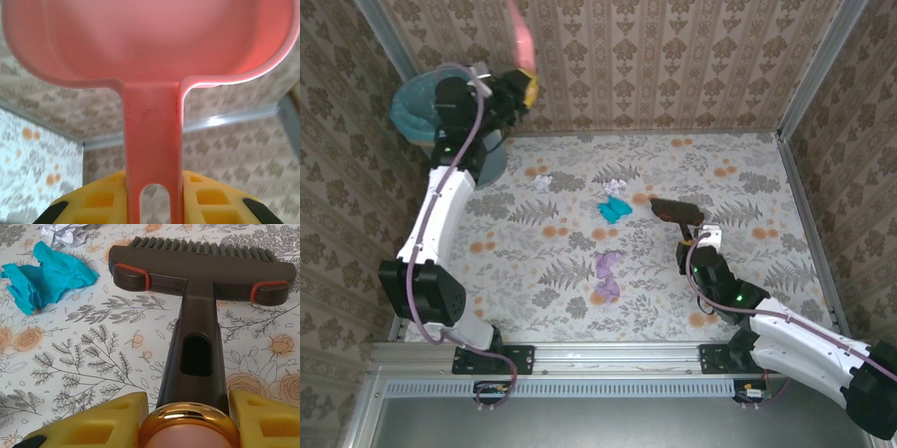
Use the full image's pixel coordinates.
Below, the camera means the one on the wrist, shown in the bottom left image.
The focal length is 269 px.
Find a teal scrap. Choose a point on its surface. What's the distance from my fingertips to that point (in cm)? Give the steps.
Where the fingertips would meet: pixel (186, 403), depth: about 9.3 cm
Teal scrap: pixel (47, 278), depth: about 30.5 cm
Forward = object depth - fingertip depth = 30.5 - 9.3 = 21.2 cm
Right of the fingertips: about -15.6 cm
Down from the fingertips: about -6.2 cm
Distance = sqrt(forward^2 + right^2 + down^2) = sqrt(21.2^2 + (-15.6)^2 + (-6.2)^2) = 27.0 cm
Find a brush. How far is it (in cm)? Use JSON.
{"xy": [201, 272], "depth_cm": 18.1}
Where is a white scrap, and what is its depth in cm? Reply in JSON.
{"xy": [64, 225], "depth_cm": 33.5}
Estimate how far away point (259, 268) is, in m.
0.192
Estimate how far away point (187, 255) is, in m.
0.198
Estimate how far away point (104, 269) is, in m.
0.318
